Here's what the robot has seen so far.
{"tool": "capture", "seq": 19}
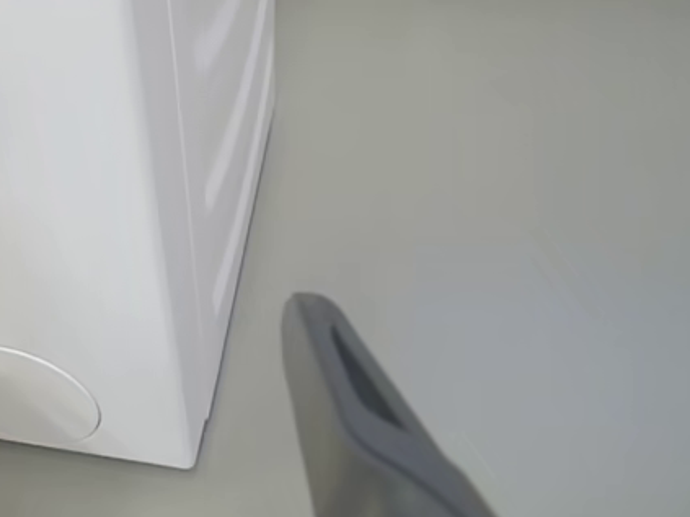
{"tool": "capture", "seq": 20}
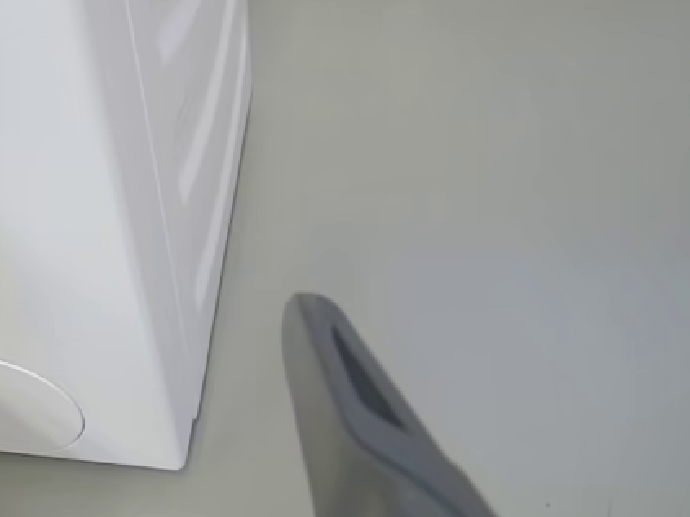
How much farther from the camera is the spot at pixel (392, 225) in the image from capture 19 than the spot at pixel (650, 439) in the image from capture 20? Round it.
16 cm.
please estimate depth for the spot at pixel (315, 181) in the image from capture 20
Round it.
Around 68 cm.
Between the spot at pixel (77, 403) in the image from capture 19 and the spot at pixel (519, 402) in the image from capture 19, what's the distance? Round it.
Around 28 cm.
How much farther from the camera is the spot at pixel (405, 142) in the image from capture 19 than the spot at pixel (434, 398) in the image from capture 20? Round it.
22 cm.
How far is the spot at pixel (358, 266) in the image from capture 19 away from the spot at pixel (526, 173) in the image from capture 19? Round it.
Around 18 cm.
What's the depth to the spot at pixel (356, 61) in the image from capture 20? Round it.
Around 80 cm.
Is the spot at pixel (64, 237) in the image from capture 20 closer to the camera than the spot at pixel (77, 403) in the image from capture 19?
Yes.
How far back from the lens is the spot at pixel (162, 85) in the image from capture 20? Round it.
Around 37 cm.
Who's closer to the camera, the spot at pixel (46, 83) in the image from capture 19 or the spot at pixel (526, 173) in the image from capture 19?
The spot at pixel (46, 83) in the image from capture 19.
